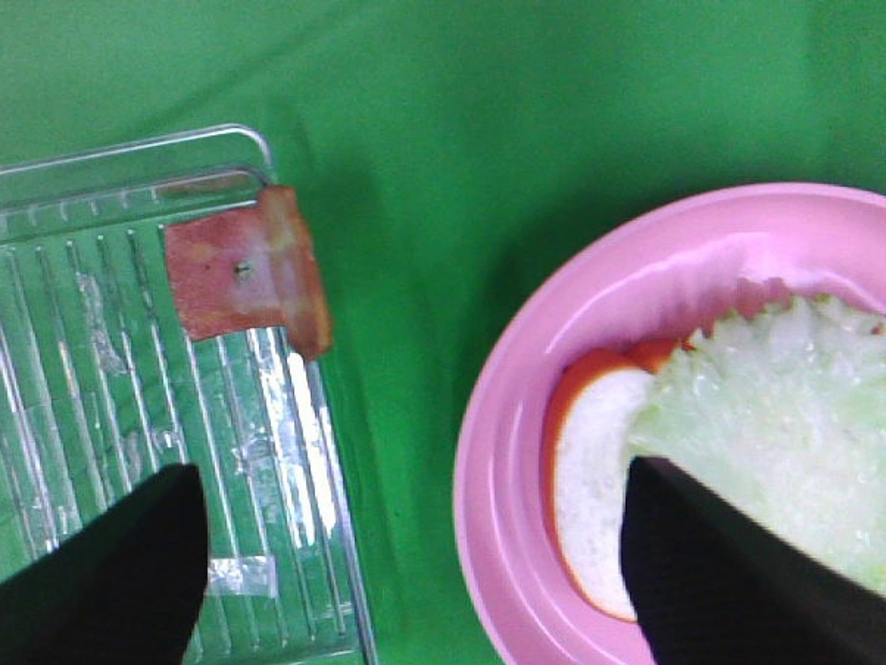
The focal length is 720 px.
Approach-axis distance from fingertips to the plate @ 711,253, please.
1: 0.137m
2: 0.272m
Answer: 1
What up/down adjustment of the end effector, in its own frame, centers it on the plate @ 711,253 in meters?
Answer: Up by 0.006m.
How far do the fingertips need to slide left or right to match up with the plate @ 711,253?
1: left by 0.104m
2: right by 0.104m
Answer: 2
